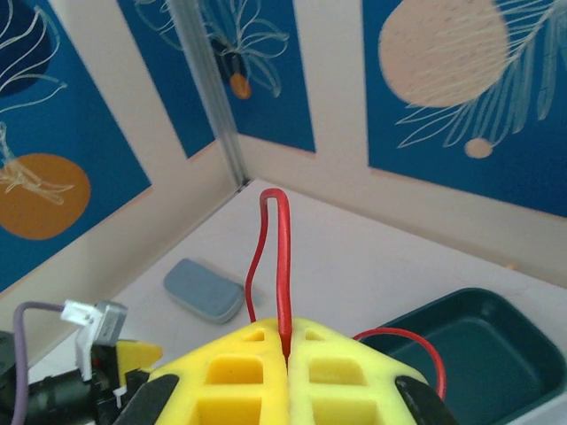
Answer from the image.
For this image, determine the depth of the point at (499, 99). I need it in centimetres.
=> 46.3 cm
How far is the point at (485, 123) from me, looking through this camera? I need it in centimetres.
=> 49.4 cm
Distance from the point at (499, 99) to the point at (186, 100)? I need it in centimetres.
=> 62.0 cm
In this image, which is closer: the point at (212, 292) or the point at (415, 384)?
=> The point at (415, 384)
